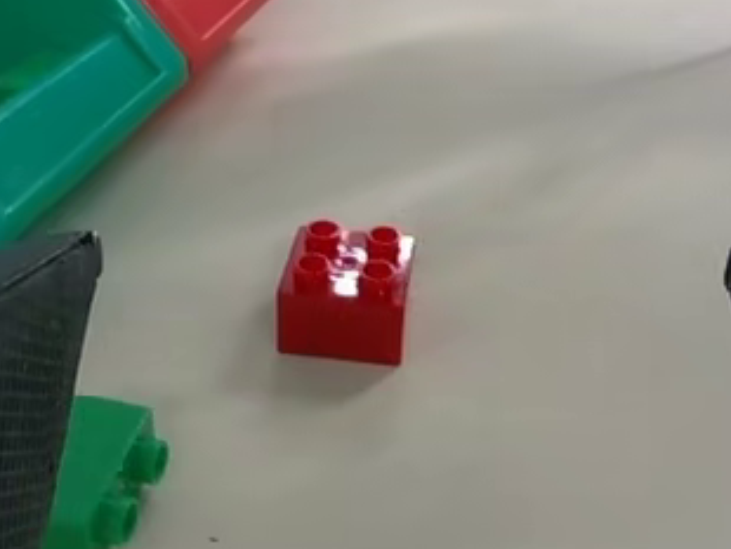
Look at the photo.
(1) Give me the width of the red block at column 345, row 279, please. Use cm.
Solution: Something like 3 centimeters.
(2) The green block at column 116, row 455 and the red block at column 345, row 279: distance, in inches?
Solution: approx 3 inches
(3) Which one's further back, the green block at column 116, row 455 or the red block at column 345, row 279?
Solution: Looks like the red block.
